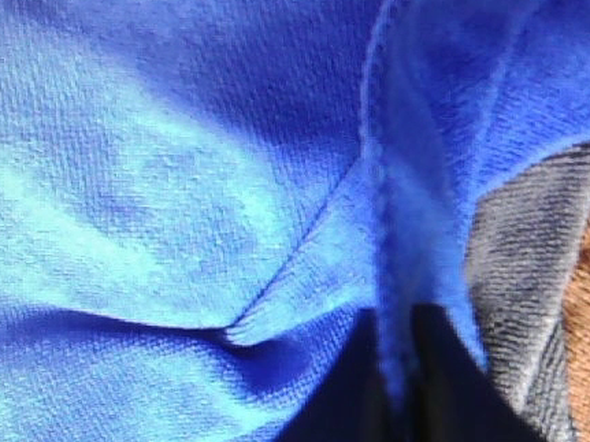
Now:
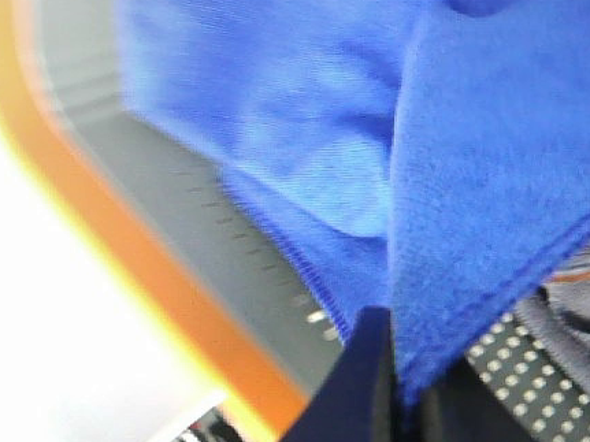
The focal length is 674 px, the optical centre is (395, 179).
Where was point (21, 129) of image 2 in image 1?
out of view
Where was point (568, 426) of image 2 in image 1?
out of view
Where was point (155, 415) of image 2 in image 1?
out of view
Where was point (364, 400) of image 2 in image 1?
on the gripper
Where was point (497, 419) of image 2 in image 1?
on the gripper
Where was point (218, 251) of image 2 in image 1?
out of view
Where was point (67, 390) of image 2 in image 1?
out of view
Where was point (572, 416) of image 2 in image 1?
out of view
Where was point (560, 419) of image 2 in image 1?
out of view
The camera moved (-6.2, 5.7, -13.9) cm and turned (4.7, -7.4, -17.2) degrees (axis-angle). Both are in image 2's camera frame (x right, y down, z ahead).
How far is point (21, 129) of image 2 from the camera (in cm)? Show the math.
Same point in image 1: out of view, so can't triangulate
Depth by eye: about 29.1 cm
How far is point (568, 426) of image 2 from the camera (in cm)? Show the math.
Same point in image 1: out of view, so can't triangulate
Depth by eye: about 30.8 cm
